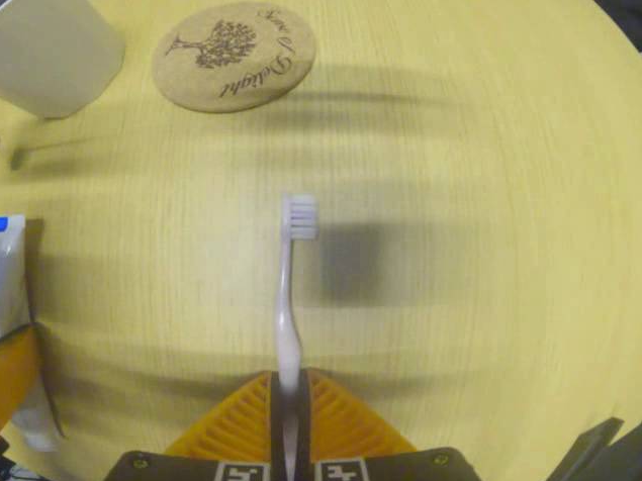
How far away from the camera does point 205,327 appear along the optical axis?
15.6 cm

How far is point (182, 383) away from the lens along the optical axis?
0.15m

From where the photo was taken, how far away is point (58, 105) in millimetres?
140

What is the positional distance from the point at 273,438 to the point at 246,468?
26 mm

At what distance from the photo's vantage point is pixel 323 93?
0.577 ft

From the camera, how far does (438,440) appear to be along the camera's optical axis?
163mm

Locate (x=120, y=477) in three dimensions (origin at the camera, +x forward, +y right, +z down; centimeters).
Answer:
(5.1, -4.8, 6.8)

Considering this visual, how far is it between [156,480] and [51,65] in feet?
0.68

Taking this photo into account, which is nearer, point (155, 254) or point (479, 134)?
point (155, 254)

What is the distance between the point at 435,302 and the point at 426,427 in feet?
0.29

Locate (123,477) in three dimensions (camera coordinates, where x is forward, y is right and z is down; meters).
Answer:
(0.051, -0.048, 0.068)

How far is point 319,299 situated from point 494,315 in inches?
4.03

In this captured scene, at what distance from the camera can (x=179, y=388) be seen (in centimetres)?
15.3

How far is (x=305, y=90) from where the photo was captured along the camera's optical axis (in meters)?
0.17

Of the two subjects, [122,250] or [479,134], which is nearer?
[122,250]

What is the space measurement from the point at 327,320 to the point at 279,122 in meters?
0.12

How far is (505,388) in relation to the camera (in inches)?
6.59

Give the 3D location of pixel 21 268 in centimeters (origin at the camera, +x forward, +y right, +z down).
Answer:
(13.7, -17.5, 1.4)

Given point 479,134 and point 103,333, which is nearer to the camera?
point 103,333

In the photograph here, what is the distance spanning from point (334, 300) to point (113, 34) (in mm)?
229

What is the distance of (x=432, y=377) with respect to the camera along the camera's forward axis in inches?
6.46
